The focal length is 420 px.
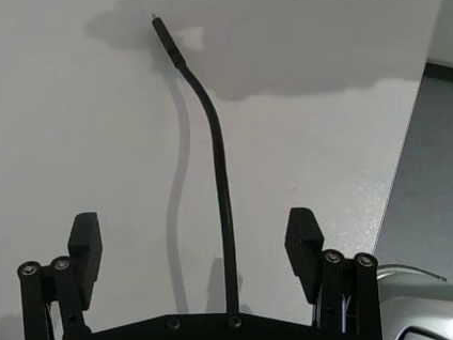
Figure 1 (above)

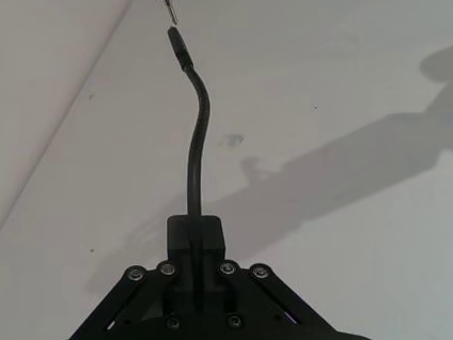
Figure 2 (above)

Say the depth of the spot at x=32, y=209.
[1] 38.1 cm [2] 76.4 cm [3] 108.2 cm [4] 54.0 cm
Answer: 4
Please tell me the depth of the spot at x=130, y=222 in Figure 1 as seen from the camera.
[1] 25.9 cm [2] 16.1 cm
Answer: 1
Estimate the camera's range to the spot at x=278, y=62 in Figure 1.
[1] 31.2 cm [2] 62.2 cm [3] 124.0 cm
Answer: 1
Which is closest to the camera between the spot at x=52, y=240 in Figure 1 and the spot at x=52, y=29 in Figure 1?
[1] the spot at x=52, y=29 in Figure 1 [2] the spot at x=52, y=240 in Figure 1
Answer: 2
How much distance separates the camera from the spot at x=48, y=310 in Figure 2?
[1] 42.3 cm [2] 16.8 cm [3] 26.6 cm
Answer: 1
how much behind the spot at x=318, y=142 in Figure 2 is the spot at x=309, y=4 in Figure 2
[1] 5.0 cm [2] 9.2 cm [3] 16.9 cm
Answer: 3
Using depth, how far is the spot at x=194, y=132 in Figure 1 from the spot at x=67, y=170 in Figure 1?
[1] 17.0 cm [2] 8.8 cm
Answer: 2
